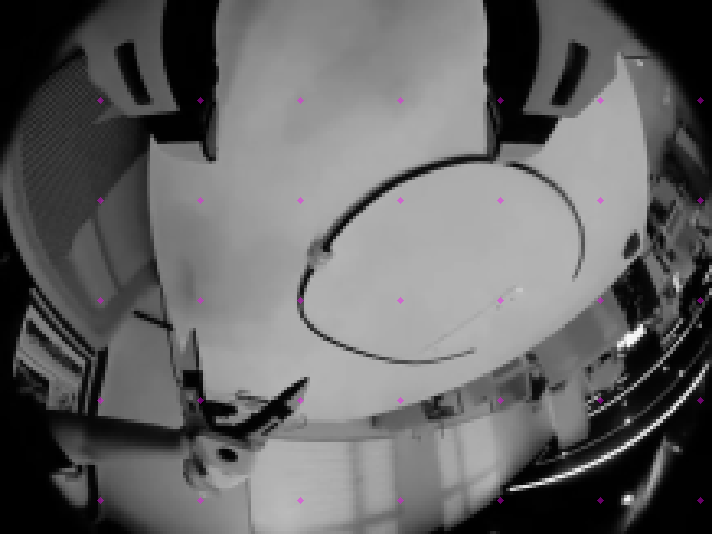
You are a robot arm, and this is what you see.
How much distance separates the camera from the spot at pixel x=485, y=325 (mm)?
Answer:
The depth is 461 millimeters.
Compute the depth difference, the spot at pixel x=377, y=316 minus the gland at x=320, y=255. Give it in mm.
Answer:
Looks like 127 millimeters.
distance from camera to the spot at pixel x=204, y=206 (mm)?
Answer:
The depth is 207 millimeters.
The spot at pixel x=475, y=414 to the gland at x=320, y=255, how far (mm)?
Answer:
Estimated: 4208 millimeters.
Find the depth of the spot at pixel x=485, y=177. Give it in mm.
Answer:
Estimated at 204 millimeters.
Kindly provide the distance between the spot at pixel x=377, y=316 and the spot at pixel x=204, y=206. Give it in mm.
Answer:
Somewhere around 303 millimeters.
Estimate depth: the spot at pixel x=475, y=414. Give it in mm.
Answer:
The camera is 2932 millimeters from the spot at pixel x=475, y=414.
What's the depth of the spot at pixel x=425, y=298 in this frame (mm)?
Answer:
Its depth is about 354 millimeters.
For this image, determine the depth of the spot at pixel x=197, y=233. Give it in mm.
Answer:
Its depth is about 231 millimeters.
